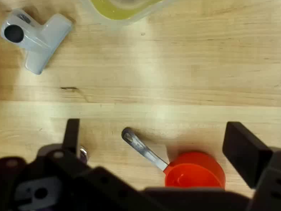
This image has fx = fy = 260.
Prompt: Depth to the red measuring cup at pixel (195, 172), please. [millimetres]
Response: 363 millimetres

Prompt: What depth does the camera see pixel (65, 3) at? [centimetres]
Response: 30.3 centimetres

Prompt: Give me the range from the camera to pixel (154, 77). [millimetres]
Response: 330 millimetres

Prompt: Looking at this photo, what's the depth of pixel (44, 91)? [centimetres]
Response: 36.4 centimetres

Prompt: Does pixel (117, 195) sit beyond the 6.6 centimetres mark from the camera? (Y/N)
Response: Y

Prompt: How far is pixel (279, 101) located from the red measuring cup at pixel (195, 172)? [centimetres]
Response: 13.2 centimetres

